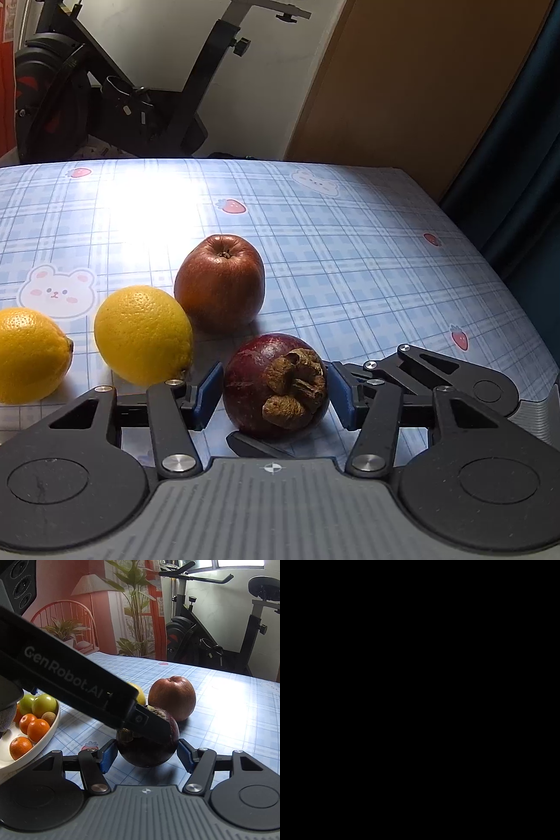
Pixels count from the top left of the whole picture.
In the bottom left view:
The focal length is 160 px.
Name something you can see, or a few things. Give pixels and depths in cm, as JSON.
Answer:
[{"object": "exercise bike", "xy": [248, 639], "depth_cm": 61.7}, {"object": "white oval dish", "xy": [49, 733], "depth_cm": 18.0}]

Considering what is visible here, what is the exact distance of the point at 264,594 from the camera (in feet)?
1.372

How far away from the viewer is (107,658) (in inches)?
19.87

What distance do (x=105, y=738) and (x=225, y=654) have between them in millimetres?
784

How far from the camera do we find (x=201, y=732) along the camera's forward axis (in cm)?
18.4

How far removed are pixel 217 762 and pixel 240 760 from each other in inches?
0.60

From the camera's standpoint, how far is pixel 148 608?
2.961 feet

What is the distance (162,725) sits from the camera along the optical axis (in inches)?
3.56

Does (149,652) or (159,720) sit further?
(149,652)

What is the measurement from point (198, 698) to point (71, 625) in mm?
782

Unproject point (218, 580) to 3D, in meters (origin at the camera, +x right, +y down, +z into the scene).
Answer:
(0.522, -0.806, 0.768)

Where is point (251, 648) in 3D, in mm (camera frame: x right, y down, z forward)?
(544, -256, 628)

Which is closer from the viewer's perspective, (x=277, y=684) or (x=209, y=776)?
(x=209, y=776)

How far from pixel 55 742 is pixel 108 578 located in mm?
904

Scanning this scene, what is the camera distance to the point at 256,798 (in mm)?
39

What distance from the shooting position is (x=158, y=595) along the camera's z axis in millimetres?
883

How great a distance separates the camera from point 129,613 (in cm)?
86.8

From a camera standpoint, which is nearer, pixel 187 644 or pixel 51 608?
pixel 51 608
